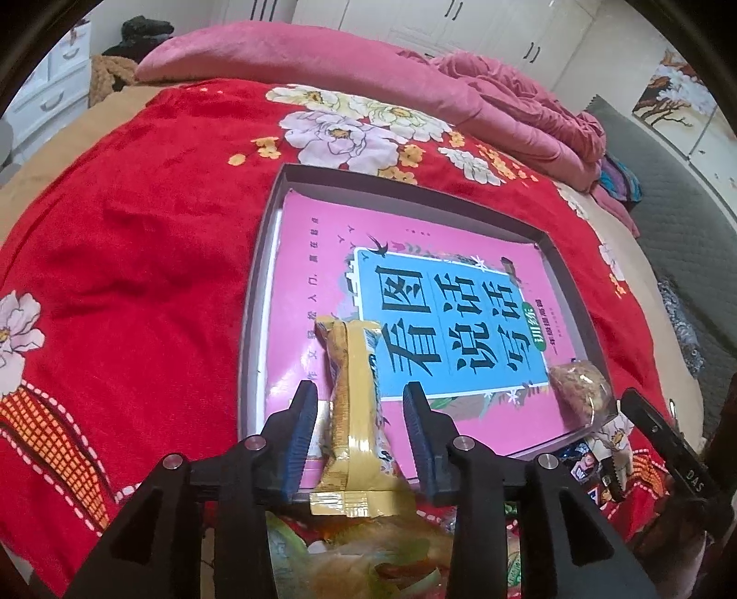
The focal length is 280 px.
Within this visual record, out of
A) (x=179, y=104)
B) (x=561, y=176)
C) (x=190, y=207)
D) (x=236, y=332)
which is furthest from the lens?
(x=561, y=176)

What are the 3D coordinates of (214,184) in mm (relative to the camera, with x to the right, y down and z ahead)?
(-128, -113, 202)

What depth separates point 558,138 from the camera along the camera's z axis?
0.60 metres

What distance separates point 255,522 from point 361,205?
236mm

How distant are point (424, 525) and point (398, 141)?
1.225 feet

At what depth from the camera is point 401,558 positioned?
80 millimetres

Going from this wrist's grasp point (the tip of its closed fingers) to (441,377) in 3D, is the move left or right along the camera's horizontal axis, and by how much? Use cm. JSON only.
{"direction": "right", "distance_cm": 5.2}

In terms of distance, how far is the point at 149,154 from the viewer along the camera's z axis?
19.9 cm

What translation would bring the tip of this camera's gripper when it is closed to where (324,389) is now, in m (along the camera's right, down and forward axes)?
(-0.021, 0.006, 0.022)

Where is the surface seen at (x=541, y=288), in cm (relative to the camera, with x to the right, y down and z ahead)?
(19.3, -2.9, 26.3)

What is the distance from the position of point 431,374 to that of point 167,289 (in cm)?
18.2

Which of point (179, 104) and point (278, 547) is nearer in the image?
point (278, 547)

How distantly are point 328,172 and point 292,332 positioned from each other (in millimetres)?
139

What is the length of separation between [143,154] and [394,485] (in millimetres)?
356

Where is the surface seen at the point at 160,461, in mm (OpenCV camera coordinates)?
(-61, 44, 62)

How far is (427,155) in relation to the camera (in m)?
0.30

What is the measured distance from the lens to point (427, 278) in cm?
21.9

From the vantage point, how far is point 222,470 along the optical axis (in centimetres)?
6.3

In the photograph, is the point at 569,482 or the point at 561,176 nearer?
the point at 569,482

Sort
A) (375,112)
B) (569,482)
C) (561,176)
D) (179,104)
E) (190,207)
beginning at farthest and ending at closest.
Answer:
(561,176), (375,112), (179,104), (190,207), (569,482)

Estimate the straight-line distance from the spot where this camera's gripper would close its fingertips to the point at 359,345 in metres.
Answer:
0.02

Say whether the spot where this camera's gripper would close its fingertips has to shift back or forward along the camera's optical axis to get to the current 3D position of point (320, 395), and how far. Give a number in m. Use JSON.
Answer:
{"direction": "forward", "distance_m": 0.020}

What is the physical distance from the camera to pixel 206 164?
0.21 m

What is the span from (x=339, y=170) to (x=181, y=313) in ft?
0.54

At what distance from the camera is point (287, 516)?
0.363 ft

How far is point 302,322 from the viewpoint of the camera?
0.17 metres
